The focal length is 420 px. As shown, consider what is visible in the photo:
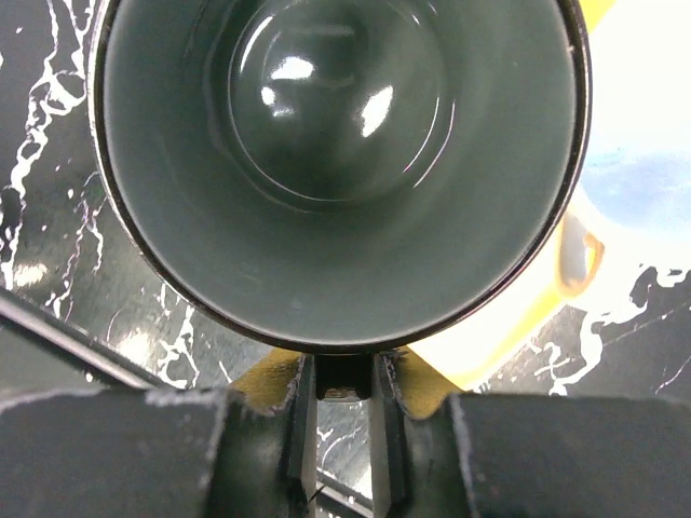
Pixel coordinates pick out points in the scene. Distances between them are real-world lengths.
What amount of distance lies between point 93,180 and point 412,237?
0.681 ft

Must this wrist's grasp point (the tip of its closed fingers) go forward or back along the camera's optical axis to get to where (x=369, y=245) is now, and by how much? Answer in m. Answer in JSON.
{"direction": "back", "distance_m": 0.027}

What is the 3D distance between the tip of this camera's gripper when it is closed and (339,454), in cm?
17.1

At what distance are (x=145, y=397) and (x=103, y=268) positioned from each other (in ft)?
0.844

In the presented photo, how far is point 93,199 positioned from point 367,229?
19.2 centimetres

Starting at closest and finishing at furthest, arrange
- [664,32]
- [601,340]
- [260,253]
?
[260,253] → [664,32] → [601,340]

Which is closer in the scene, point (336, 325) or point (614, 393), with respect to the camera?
point (336, 325)

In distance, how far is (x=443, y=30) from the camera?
11.6cm

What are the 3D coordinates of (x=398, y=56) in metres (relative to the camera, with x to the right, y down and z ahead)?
(0.016, -0.066, 0.134)

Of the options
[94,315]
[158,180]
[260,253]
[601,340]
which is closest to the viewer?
[158,180]

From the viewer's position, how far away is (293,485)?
2.47 inches

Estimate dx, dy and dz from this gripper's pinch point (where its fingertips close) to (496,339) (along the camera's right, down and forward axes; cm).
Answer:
(8.5, 2.4, 9.2)

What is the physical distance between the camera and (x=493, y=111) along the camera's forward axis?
0.104m

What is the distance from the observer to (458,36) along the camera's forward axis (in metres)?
0.109

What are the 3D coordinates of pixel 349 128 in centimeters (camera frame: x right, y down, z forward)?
(0.0, -4.6, 14.5)

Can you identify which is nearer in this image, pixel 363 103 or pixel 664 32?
pixel 363 103

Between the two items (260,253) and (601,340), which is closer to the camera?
(260,253)

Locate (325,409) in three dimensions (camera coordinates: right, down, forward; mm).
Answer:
(-16, 94, 271)

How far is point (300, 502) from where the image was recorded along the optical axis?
0.072 meters

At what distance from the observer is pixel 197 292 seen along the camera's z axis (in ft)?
0.286

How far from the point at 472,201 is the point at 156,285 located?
212mm

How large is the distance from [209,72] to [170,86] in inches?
0.78

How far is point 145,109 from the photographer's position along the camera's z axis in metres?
0.086

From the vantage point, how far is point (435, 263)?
105 millimetres

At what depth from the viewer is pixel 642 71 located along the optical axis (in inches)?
7.24

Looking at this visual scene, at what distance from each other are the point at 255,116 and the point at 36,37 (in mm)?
171

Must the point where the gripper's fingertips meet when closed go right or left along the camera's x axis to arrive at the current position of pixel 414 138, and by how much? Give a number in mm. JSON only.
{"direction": "right", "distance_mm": 23}
